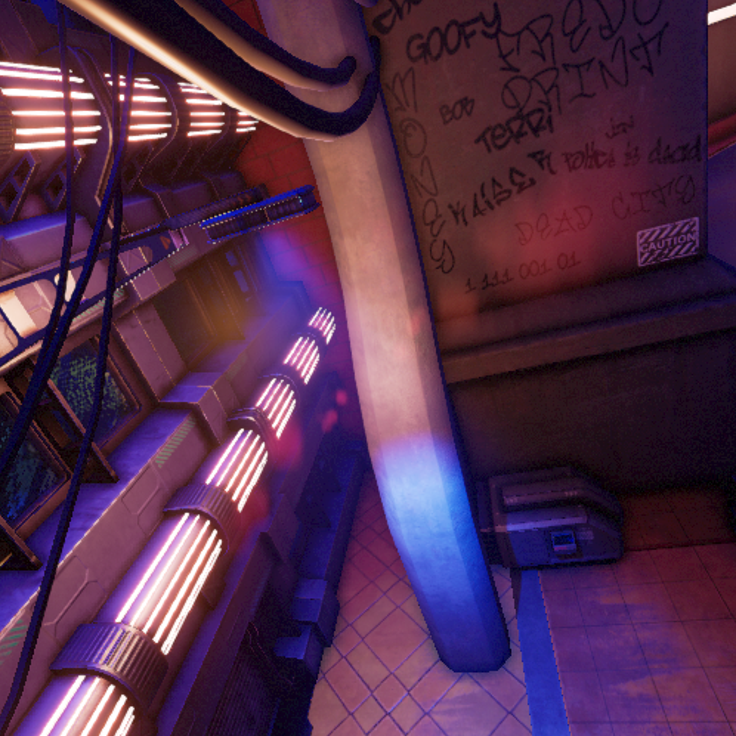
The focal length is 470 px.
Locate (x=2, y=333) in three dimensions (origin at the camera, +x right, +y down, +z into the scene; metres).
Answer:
(-3.25, -0.30, 4.20)

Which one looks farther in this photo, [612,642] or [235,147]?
[235,147]

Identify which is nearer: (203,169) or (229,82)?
(229,82)

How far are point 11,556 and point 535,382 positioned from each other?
799 centimetres

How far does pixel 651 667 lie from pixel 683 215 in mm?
6909

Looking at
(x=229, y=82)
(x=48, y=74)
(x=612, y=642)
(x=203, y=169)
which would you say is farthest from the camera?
(x=203, y=169)

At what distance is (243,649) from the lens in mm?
7343

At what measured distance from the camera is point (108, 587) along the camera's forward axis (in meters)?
4.66

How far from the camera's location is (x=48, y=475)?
5065 mm

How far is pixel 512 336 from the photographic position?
8516 millimetres

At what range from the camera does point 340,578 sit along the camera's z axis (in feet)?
32.8

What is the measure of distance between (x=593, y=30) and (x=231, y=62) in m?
7.10

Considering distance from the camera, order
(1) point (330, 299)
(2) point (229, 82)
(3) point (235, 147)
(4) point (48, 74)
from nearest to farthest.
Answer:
(2) point (229, 82) < (4) point (48, 74) < (3) point (235, 147) < (1) point (330, 299)

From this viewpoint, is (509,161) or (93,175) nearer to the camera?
(93,175)

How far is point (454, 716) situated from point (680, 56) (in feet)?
33.0

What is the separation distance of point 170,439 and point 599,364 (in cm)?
718

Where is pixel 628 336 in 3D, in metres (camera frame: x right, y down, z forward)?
(4.34, -0.52, 7.91)

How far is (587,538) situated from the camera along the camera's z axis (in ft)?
26.6

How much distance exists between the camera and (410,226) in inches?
258

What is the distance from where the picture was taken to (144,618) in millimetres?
4374

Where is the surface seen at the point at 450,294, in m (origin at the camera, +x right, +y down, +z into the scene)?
(1.51, -1.34, 8.75)

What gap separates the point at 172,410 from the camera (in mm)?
6518

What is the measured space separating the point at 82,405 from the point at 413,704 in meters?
6.60
